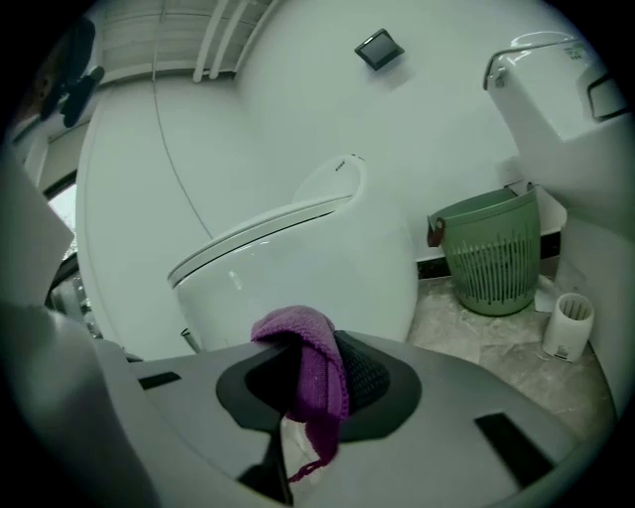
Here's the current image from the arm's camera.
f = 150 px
Query: How far from the camera would you say the spot at (354, 203) is? Tell me briefly.
Result: 25.4 cm from the camera.
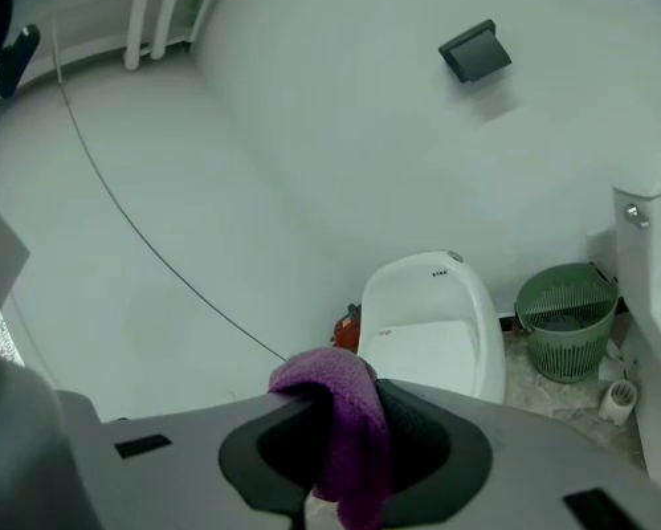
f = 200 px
Query: How far from the camera would you say the spot at (441, 195) is? Tell me briefly.
Result: 67.7 cm from the camera.
